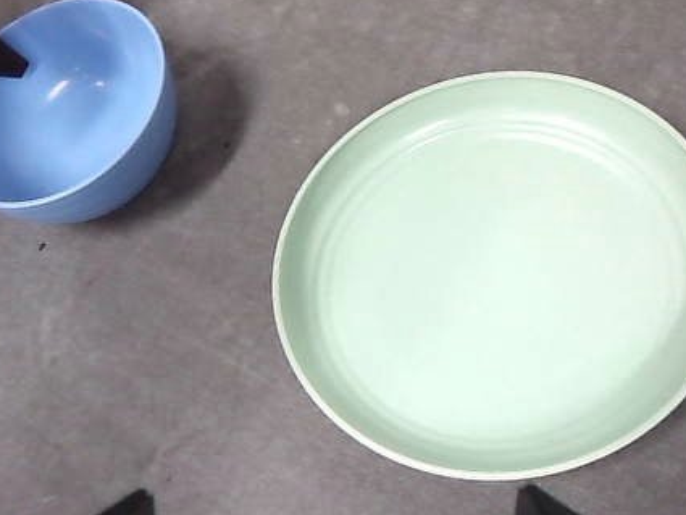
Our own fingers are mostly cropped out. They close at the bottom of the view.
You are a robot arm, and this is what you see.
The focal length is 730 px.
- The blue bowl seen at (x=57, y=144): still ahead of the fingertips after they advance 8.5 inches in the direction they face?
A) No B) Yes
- B
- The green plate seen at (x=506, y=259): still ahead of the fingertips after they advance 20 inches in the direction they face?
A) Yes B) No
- B
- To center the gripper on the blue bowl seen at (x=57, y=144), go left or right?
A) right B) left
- B
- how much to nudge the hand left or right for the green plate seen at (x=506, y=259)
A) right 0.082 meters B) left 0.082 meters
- A
